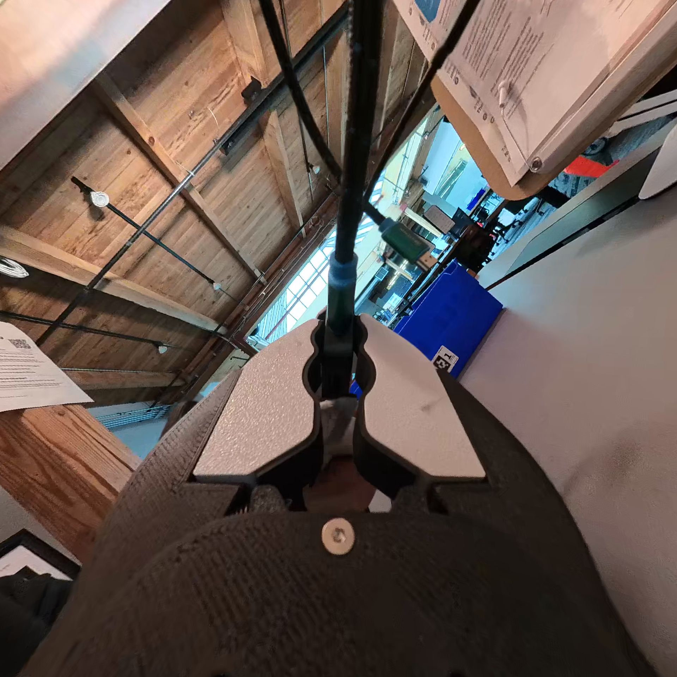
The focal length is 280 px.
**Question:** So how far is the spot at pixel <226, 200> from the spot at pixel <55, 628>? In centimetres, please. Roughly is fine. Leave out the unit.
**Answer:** 435

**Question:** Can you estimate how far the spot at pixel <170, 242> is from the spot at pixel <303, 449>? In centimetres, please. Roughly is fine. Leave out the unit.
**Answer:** 406

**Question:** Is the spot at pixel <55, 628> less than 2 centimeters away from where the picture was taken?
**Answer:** nope

